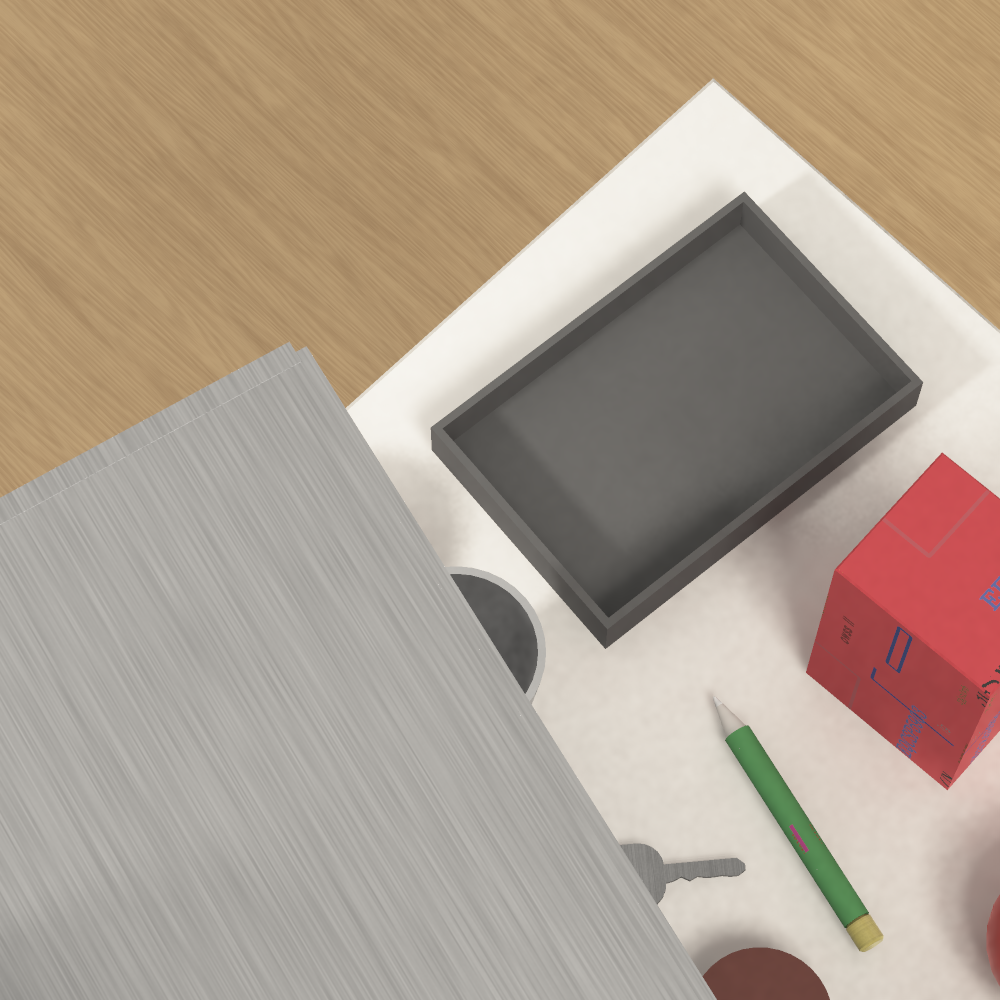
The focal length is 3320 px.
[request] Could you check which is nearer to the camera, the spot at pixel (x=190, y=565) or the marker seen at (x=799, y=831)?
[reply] spot at pixel (x=190, y=565)
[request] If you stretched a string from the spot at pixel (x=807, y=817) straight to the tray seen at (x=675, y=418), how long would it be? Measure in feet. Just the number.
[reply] 0.6
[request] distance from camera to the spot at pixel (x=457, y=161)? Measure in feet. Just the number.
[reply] 8.0
